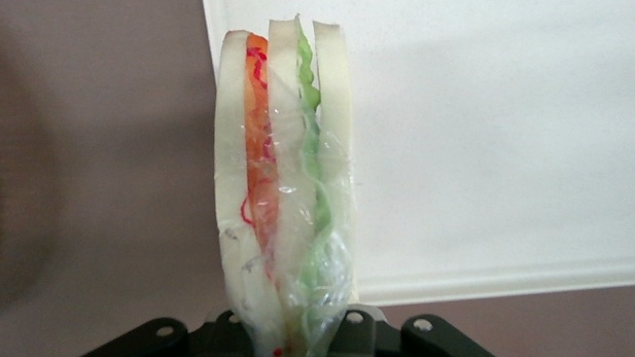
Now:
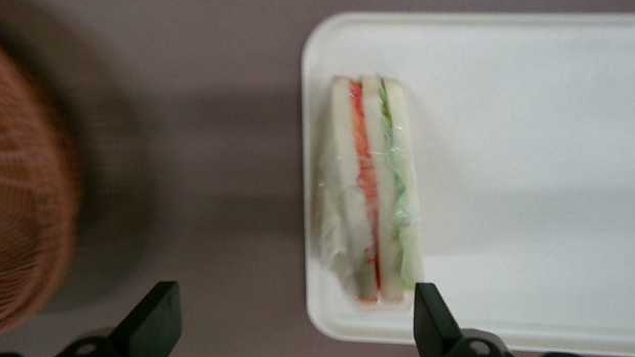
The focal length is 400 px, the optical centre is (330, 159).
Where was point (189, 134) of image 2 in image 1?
[89, 96]
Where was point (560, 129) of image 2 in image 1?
[492, 47]
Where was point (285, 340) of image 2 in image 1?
hidden
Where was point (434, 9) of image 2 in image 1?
out of view
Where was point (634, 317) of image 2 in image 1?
[592, 245]
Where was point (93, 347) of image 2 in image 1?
on the gripper
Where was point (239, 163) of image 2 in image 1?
[150, 124]
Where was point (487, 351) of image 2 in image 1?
on the gripper
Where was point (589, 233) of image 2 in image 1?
[537, 159]
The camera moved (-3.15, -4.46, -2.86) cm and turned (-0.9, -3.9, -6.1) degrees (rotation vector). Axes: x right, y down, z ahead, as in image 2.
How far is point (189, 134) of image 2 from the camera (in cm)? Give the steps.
Same point in image 1: (89, 96)
Lens distortion: small
With the camera's turn undone = (89, 96) rotated by (0.9, 3.9, 6.1) degrees = (132, 69)
Shift in y = 69 - 134 = -65 px
Pixels from centre = 69 - 159 = -90 px
Depth = (focal length * move down - pixels from centre * move ahead) / shift = (400 * (-4.46) - (-90) * (-2.86)) / (-65) = (-1784 - 257.4) / (-65) = -2041.4 / (-65) = 31.4 cm
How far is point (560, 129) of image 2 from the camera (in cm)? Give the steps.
Same point in image 1: (492, 47)
Lens distortion: small
With the camera's turn undone = (492, 47) rotated by (0.9, 3.9, 6.1) degrees = (537, 57)
Shift in y = 57 - 129 = -72 px
Pixels from centre = 57 - 159 = -102 px
Depth = (focal length * move down - pixels from centre * move ahead) / shift = (400 * (-4.46) - (-102) * (-2.86)) / (-72) = (-1784 - 291.72) / (-72) = -2075.72 / (-72) = 28.8 cm
